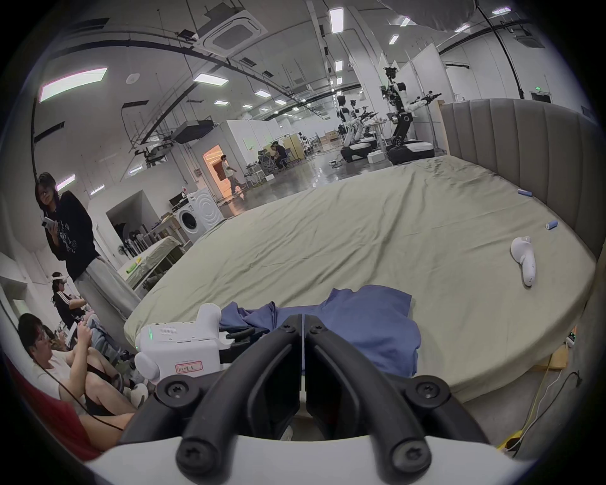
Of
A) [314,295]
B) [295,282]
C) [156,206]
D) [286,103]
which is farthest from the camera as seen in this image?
[286,103]

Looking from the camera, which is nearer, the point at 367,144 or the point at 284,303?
the point at 284,303

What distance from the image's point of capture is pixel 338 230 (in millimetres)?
591

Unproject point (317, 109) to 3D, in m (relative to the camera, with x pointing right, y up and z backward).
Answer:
(0.631, 5.690, -6.287)

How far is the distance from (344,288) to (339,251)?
0.155 meters

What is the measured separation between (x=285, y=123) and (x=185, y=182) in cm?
514.6

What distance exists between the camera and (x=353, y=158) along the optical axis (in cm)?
369.9

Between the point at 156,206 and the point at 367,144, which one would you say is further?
the point at 156,206

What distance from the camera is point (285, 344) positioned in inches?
3.03

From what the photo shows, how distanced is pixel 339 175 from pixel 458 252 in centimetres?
311.1

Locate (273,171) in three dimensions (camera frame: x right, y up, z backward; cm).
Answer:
(-114.4, 276.6, -659.8)

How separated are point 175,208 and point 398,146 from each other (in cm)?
376.5

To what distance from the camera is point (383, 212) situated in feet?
1.876

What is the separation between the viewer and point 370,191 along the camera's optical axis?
771 millimetres

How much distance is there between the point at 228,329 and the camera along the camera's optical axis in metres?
0.271

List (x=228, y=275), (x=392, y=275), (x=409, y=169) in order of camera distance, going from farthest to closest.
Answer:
(x=409, y=169) > (x=228, y=275) > (x=392, y=275)

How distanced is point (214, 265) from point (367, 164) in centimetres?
328.2

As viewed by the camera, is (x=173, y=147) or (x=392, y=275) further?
(x=173, y=147)

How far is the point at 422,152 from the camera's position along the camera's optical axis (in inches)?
74.24

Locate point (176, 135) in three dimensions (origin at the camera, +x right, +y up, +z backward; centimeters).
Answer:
(-475.8, 404.6, -484.8)

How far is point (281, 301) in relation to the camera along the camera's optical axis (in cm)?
41.2

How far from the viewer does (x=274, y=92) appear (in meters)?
5.982

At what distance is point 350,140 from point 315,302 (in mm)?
4167
